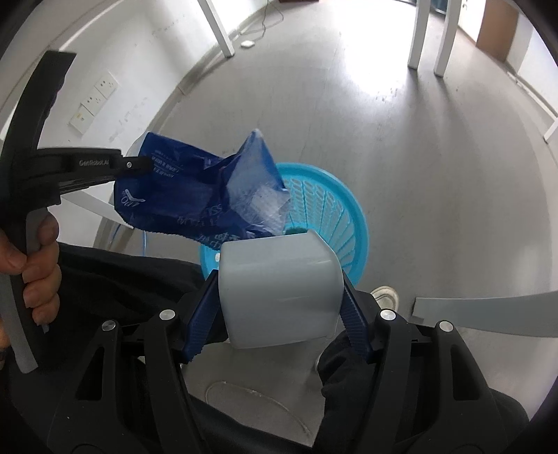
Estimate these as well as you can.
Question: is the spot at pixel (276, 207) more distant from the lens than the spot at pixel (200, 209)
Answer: Yes.

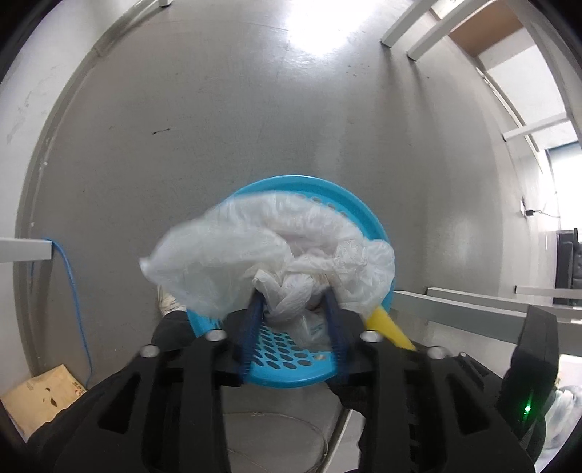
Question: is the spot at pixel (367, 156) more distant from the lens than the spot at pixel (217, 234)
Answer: Yes.

